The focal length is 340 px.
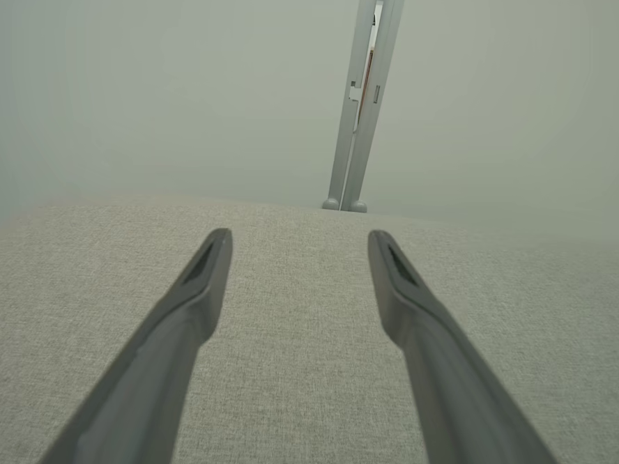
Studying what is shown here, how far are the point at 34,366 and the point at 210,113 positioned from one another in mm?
599

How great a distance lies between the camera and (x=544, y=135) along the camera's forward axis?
30.50 inches

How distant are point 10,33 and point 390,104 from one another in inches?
30.48

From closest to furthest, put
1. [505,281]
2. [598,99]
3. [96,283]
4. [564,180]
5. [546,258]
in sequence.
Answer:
[96,283] < [505,281] < [546,258] < [598,99] < [564,180]

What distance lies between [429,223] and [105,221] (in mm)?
416

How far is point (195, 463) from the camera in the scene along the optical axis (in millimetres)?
187

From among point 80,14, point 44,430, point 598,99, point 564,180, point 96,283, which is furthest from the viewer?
point 564,180

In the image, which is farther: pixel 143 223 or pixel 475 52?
pixel 475 52

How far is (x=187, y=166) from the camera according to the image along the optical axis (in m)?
0.761

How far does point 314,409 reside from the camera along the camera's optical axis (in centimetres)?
22.1

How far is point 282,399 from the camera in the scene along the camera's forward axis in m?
0.223

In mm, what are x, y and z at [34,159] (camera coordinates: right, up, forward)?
(-628, 165, 725)

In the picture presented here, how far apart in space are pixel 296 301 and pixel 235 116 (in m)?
0.538

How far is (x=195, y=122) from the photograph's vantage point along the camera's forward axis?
71.4 centimetres

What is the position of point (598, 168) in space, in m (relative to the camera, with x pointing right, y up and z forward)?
(0.694, 0.152, 0.825)

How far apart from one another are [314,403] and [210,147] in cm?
64.1

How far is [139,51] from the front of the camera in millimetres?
635

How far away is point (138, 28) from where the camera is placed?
2.017 feet

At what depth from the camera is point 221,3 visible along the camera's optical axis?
0.606 meters

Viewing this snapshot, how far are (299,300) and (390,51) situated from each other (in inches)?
22.96

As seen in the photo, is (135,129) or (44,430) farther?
(135,129)

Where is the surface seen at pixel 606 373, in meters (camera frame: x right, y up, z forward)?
(0.236, -0.112, 0.274)

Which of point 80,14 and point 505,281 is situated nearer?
point 505,281
